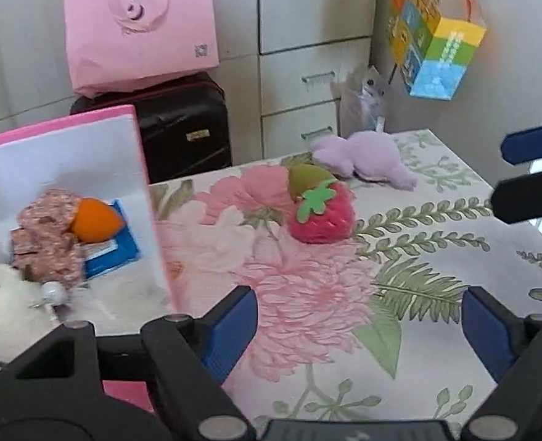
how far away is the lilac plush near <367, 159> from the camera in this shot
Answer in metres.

0.499 metres

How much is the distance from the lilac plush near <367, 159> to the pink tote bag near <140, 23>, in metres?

0.610 metres

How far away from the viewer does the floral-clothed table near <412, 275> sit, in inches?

16.1 inches

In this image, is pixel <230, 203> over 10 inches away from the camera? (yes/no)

Yes

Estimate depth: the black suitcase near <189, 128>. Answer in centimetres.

92.8 centimetres

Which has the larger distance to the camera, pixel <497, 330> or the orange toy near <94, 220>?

The orange toy near <94, 220>

